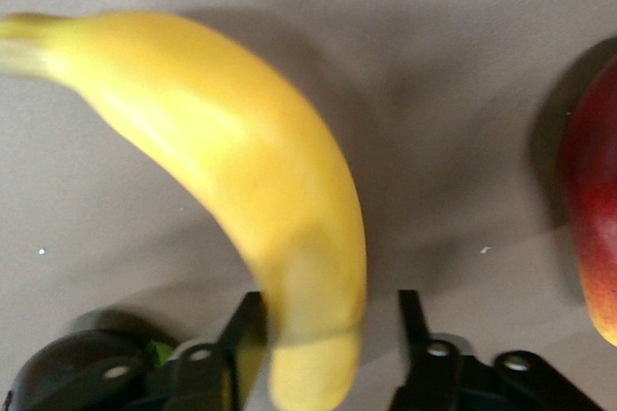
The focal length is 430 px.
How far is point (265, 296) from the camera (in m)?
0.145
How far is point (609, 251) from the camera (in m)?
0.138
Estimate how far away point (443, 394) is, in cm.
9.1
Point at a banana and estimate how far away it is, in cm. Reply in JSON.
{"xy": [186, 95], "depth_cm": 10.6}
